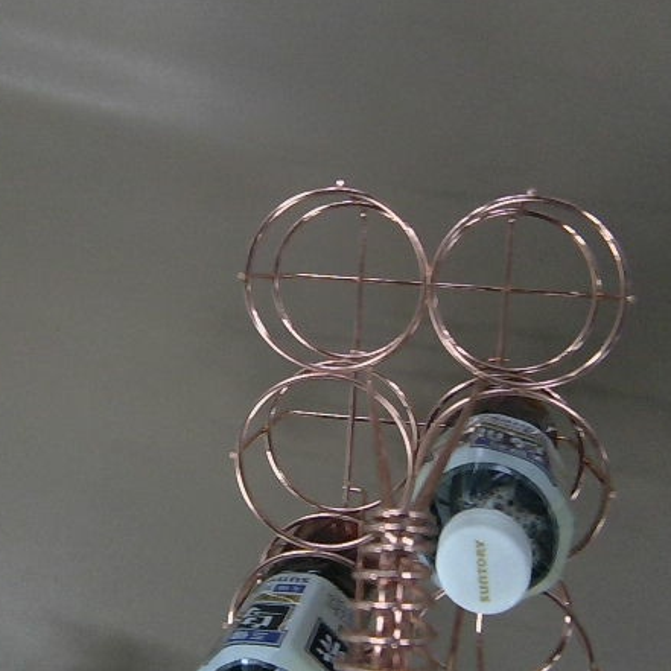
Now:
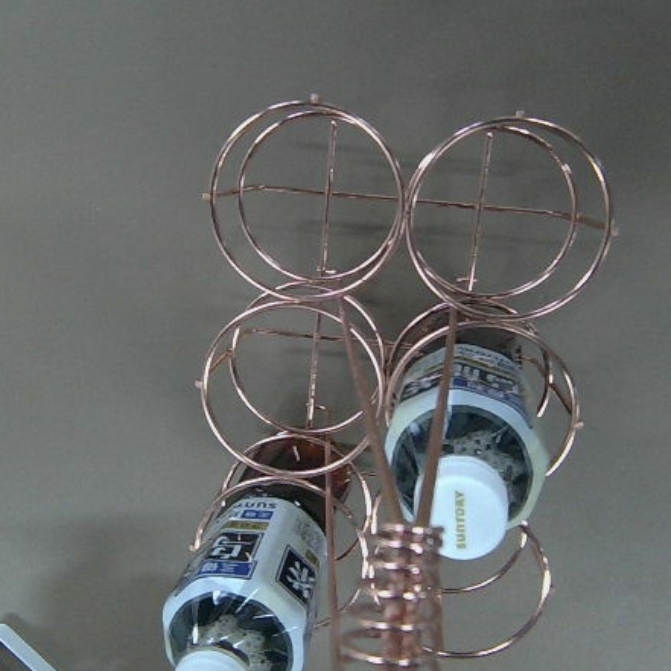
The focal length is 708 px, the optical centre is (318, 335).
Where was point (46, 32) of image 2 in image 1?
[227, 297]
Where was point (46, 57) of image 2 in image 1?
[220, 315]
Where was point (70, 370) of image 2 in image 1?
[143, 557]
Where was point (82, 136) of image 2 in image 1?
[225, 384]
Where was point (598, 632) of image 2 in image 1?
out of view
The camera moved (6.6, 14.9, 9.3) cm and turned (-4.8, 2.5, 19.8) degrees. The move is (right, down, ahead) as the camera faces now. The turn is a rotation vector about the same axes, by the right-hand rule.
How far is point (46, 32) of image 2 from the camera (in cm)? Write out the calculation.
Same point in image 1: (227, 297)
Lens distortion: small
Corrected for the turn = (227, 297) rotated by (4.8, -2.5, -19.8) degrees = (177, 277)
Disparity in y = 277 - 32 = 245 px
Pixels from centre = 277 - 335 = -58 px
Depth = (focal length × move down - pixels from centre × move ahead) / disparity = (708 × 14.9 - (-58) × 9.3) / 245 = (10549.2 - (-539.4)) / 245 = 11088.6 / 245 = 45.3 cm
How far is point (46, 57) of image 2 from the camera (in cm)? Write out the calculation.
Same point in image 1: (220, 315)
Lens distortion: small
Corrected for the turn = (220, 315) rotated by (4.8, -2.5, -19.8) degrees = (177, 296)
Disparity in y = 296 - 57 = 239 px
Pixels from centre = 296 - 335 = -39 px
Depth = (focal length × move down - pixels from centre × move ahead) / disparity = (708 × 14.9 - (-39) × 9.3) / 239 = (10549.2 - (-362.7)) / 239 = 10911.9 / 239 = 45.7 cm
